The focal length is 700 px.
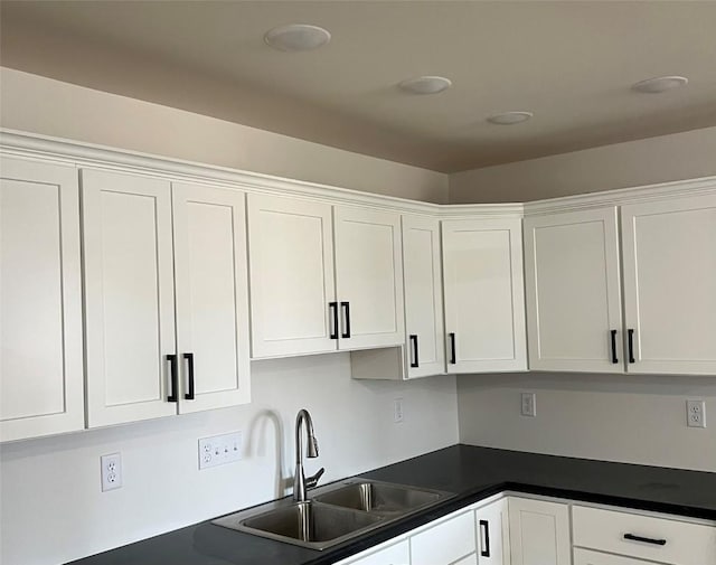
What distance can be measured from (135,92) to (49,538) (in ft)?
4.99

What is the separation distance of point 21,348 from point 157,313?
1.42 feet

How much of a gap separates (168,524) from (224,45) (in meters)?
1.69

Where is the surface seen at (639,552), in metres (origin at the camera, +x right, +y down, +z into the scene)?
(1.13, 1.08, 2.80)

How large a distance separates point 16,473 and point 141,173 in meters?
1.00

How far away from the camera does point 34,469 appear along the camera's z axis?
220 centimetres

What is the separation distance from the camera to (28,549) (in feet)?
7.12

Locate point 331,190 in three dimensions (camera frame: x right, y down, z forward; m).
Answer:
(-0.11, -0.38, 2.88)

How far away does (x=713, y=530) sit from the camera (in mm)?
2646

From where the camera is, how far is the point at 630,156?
3504 mm

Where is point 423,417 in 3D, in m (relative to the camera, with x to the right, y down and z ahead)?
(0.36, 0.74, 3.84)

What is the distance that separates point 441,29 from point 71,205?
1.17 metres

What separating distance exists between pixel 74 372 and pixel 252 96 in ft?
3.87

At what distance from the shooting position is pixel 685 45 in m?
2.21

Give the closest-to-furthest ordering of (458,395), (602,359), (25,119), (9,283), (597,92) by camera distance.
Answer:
(9,283)
(25,119)
(597,92)
(602,359)
(458,395)

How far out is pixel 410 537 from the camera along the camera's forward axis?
2.64 meters

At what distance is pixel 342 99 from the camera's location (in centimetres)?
264

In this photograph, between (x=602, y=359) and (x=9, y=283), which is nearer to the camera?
(x=9, y=283)

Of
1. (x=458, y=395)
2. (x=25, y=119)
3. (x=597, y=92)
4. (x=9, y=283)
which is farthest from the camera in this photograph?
(x=458, y=395)

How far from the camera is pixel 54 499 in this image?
224 centimetres

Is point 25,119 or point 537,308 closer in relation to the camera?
point 25,119

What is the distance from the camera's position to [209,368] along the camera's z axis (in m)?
2.36
